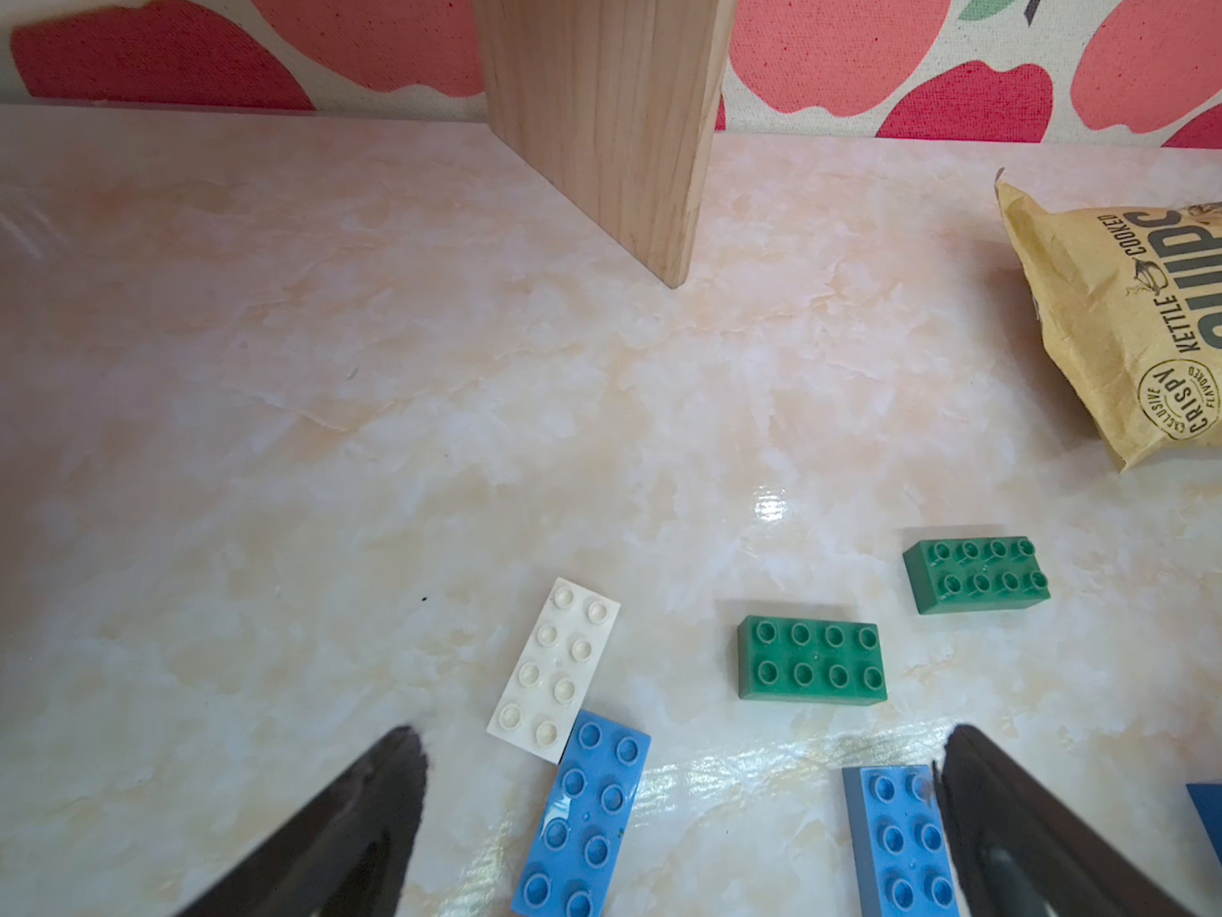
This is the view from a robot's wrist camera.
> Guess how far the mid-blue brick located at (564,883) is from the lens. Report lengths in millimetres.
Looks like 195 mm.
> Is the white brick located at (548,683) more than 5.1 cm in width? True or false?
false
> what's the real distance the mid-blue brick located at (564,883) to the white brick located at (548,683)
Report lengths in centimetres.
roughly 6.4 cm
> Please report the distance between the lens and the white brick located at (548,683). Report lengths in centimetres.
22.5 cm or so.
